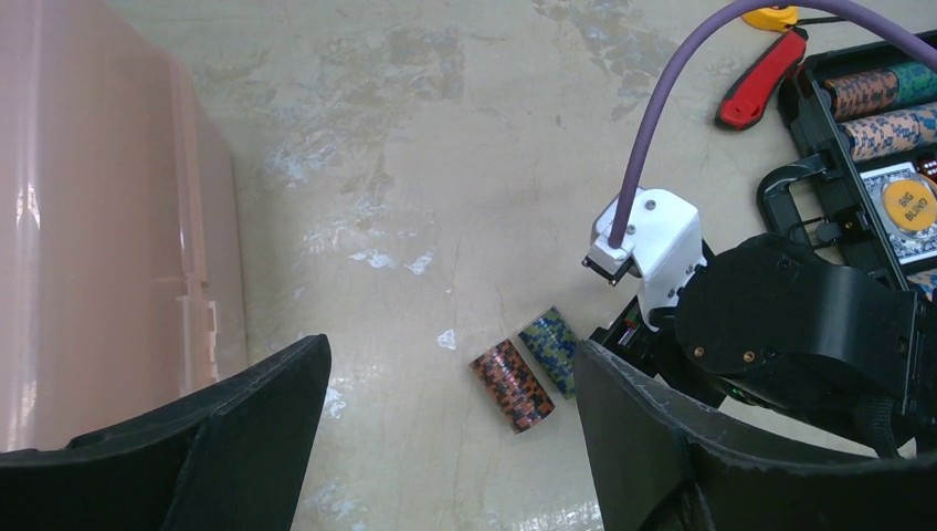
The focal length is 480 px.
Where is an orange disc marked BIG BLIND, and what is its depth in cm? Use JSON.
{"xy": [908, 199], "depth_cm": 42.8}
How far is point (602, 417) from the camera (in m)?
0.114
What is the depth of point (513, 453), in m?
0.394
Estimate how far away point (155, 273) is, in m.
0.271
